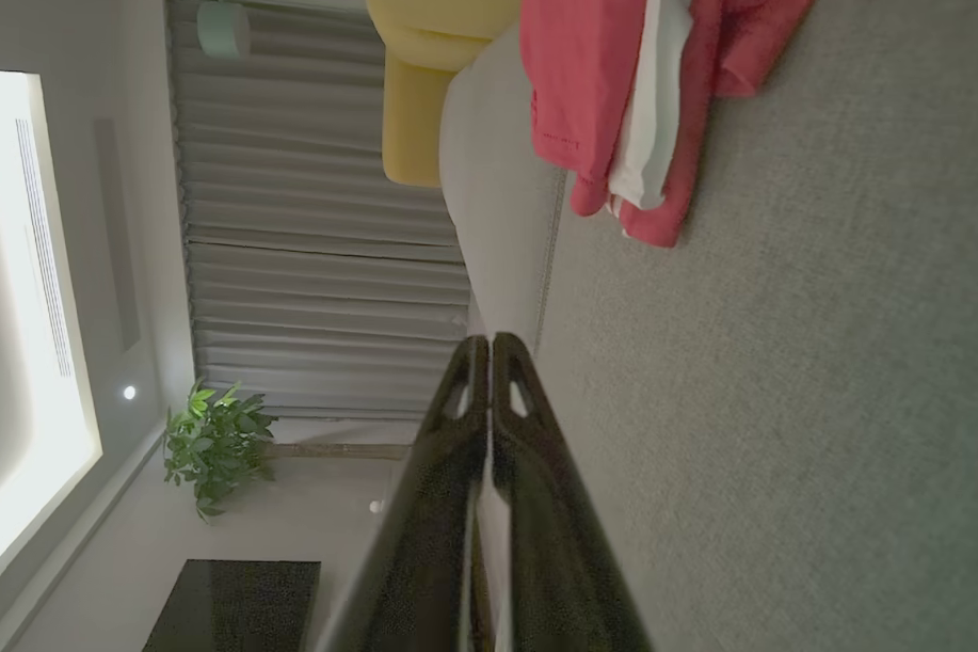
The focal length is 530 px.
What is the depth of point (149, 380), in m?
3.949
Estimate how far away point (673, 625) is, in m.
0.202
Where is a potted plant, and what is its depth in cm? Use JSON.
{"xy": [221, 426], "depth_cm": 334.3}
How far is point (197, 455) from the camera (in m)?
3.174
